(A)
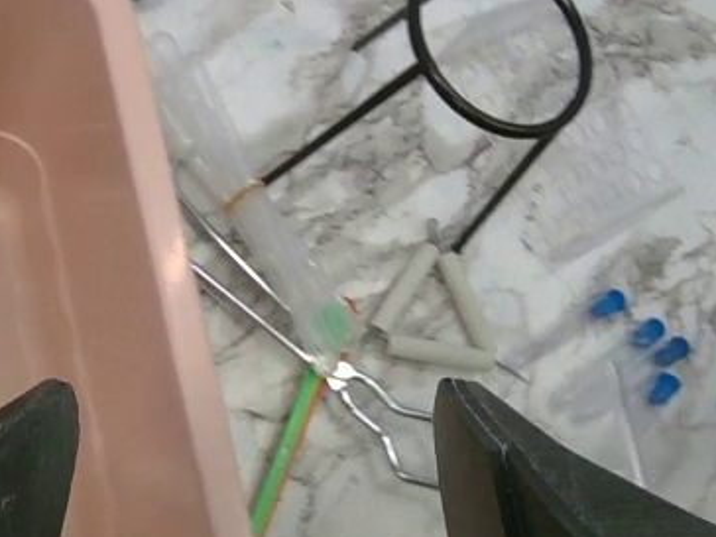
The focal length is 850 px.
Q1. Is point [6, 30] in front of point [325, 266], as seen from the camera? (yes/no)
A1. Yes

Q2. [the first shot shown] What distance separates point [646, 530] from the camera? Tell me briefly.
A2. About 3.3 inches from the camera.

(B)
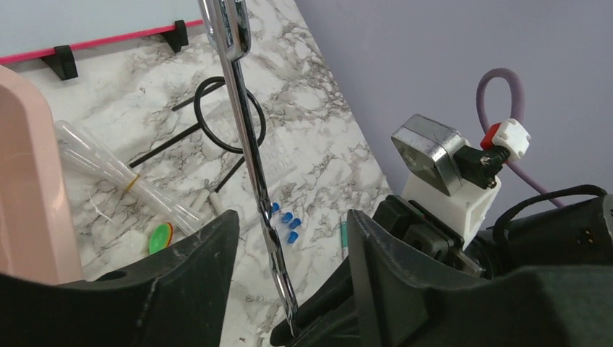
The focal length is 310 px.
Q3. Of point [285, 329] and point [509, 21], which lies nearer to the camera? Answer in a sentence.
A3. Point [285, 329] is nearer.

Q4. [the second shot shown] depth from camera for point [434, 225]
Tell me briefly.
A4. Approximately 7.9 inches.

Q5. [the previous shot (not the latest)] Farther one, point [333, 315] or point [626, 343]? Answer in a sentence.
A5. That's point [626, 343].

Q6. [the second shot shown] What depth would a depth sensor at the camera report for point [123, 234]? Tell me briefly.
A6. 12.6 inches from the camera.

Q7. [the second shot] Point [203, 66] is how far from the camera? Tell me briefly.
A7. About 18.1 inches.

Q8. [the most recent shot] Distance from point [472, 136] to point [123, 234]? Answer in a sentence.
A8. My estimate is 25.8 inches.

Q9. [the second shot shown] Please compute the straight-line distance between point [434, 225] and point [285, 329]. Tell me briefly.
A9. Roughly 4.6 inches in a straight line.

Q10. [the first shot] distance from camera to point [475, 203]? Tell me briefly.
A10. Roughly 18.0 inches.

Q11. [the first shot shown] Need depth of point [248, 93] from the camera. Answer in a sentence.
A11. The camera is 16.4 inches from point [248, 93].

